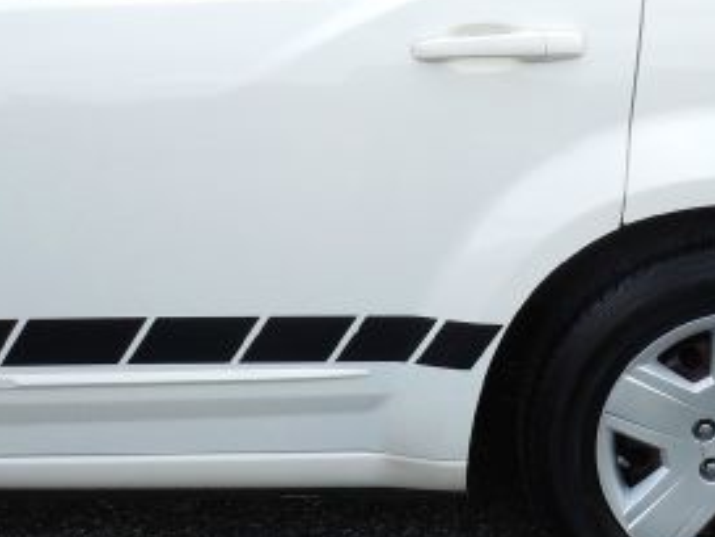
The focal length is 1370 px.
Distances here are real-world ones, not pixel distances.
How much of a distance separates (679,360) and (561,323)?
24 centimetres

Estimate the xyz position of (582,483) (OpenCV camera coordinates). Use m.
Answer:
(0.40, 0.38, 2.45)

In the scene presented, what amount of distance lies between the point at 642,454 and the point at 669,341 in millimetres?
259

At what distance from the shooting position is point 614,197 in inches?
89.3

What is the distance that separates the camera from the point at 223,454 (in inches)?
99.4

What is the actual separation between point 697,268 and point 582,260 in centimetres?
20

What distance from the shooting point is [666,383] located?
2.38 m

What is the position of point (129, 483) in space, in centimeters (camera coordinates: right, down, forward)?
(-40, 38, 256)

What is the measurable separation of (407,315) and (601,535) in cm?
54

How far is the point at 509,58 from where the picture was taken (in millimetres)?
2260

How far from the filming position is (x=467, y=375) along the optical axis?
2411 mm

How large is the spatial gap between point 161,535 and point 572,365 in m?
1.10

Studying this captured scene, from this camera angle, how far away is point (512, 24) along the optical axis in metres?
2.26

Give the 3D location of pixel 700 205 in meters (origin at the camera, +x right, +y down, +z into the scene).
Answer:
(0.58, -0.10, 2.26)

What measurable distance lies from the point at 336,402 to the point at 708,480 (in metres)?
0.68

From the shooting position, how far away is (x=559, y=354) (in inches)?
93.3

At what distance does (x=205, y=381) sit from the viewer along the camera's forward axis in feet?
8.05

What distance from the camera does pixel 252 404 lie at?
8.11ft
